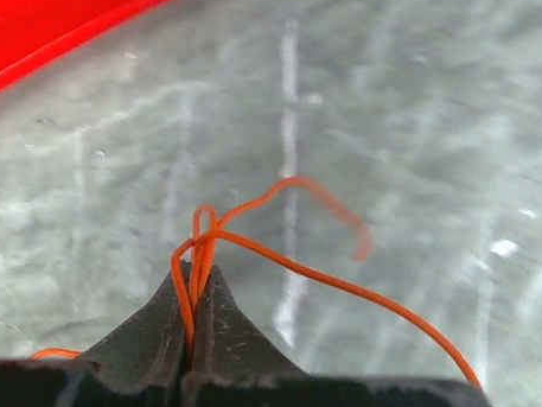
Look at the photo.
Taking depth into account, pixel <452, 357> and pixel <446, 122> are 3.8 inches apart.
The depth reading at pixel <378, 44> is 6.5 inches.
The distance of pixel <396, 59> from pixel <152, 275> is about 4.2 inches.
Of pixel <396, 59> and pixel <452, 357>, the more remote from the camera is pixel <452, 357>.
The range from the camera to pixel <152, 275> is 6.7 inches.
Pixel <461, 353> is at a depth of 8.4 inches.
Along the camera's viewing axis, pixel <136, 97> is 5.9 inches out.
